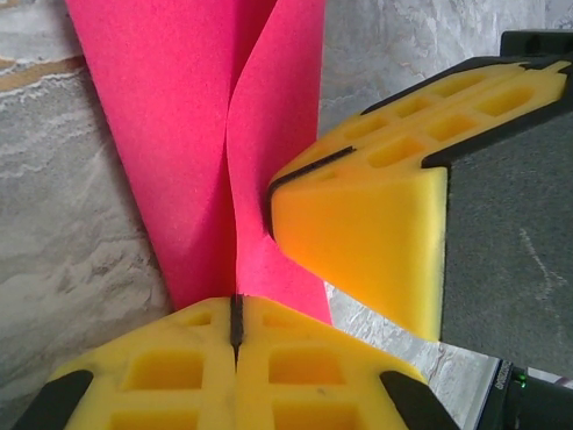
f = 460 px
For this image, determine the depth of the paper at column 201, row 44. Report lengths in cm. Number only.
8.8
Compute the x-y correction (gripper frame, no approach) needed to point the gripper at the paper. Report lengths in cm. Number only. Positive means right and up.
[-0.7, 5.3]
